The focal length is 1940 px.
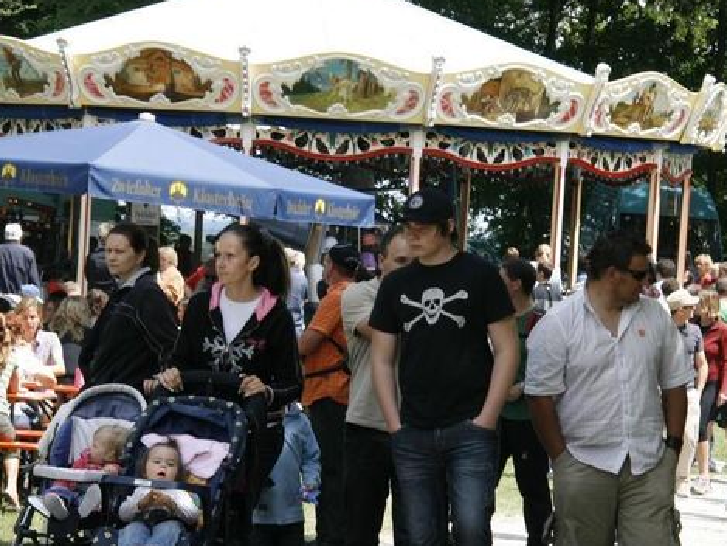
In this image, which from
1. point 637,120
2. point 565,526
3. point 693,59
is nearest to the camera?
point 565,526

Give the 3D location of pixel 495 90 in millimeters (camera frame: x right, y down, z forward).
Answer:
(1708, -2361, 25103)

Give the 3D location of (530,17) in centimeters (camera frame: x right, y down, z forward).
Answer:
(386, -588, 4467)

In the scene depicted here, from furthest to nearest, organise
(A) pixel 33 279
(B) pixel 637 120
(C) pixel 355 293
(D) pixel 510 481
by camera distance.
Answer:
(B) pixel 637 120 → (A) pixel 33 279 → (D) pixel 510 481 → (C) pixel 355 293

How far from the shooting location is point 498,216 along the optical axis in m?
44.4

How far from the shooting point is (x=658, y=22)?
43.2 meters

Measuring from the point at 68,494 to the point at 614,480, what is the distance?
95.2 inches

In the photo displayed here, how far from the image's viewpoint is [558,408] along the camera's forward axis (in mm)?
8419

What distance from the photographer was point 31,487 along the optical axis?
1075 centimetres

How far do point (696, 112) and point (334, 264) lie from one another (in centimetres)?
1625

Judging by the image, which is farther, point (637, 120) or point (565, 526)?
point (637, 120)

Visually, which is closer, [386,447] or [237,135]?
[386,447]

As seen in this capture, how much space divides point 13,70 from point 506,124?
6447 millimetres

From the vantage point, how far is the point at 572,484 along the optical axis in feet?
27.3

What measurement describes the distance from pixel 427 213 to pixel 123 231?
5.94 ft

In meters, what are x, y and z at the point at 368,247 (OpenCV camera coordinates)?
(0.06, -0.34, 25.39)

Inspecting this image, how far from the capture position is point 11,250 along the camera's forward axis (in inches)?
836

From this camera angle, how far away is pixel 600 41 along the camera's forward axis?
44106mm

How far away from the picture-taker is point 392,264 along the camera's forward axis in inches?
395

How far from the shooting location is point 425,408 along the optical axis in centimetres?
851

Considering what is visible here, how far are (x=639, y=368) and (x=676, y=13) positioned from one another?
115 ft

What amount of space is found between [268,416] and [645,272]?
1.81 metres

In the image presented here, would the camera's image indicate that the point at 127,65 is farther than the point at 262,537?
Yes
